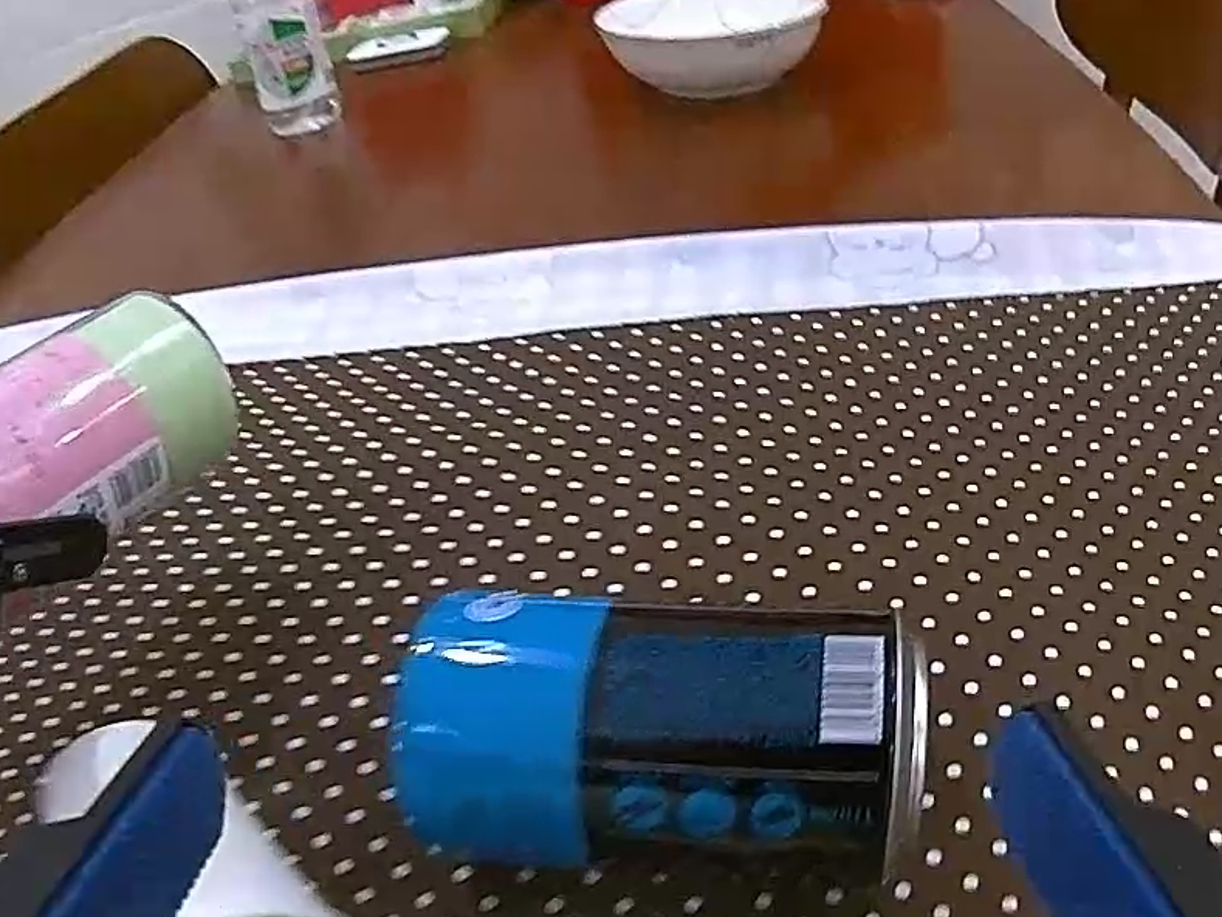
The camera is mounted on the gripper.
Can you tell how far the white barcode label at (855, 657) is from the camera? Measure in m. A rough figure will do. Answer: 0.19 meters
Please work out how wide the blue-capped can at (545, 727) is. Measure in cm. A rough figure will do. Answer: 5 centimeters
